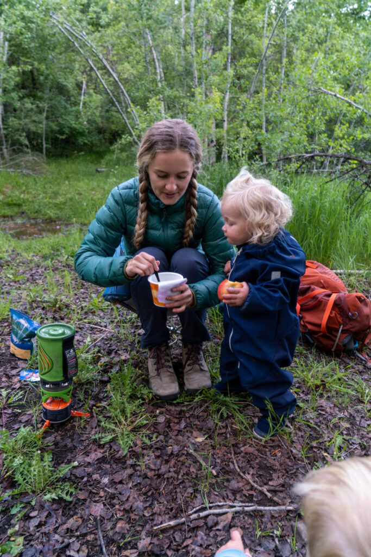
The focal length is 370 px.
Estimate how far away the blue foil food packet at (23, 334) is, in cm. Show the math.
Endpoints: (23, 313), (24, 359)
Real size ≈ 28.1 cm
Size in the image = √((24 - 23)² + (359 - 313)²) = 46 px
Depth = focal length · real size / size in the image = 370 · 28.1 / 46 = 226.0 cm
